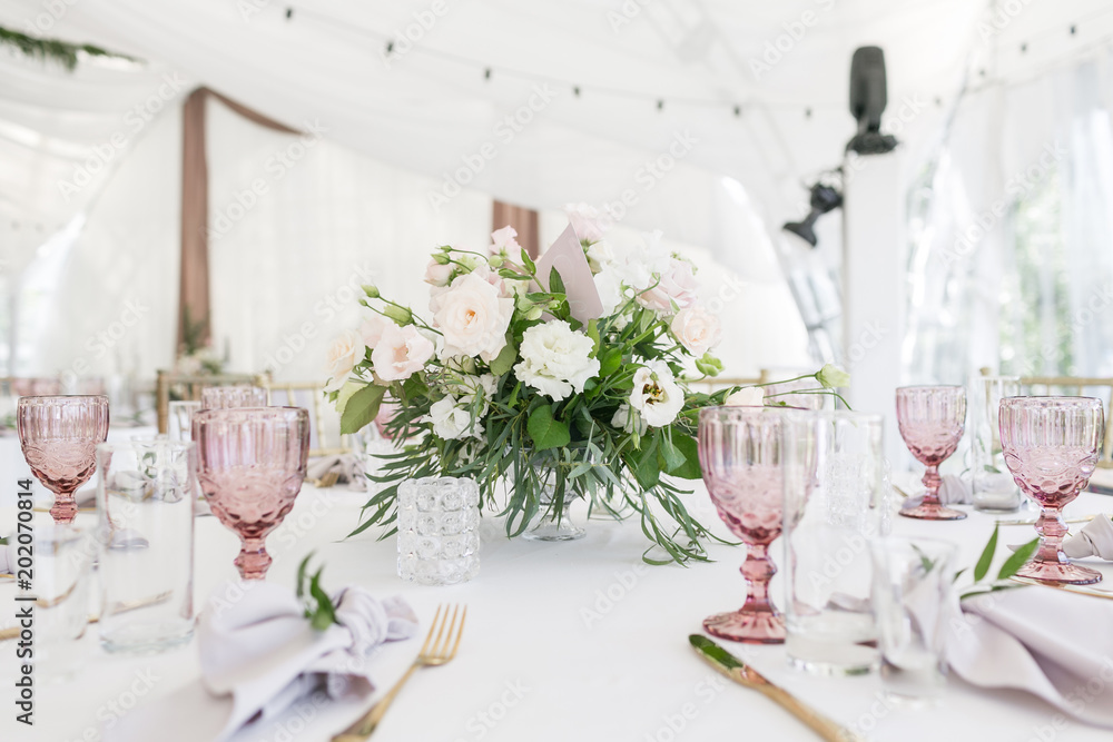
Operator: How far does the camera sit from the greenery sprig at (x=315, y=596) (inches)?
Robot: 26
Operator: What distance is the clear glass vase at (x=551, y=513) from the camera at (inches)?
Robot: 41
Operator: quick q: the pink stemmed wine glass at (x=746, y=510) under 50 inches from the cam?
Robot: Yep.
Operator: Determine the distance from the spot at (x=47, y=406) to the greenery sprig at (x=315, y=596). Measure in inches.
Robot: 19
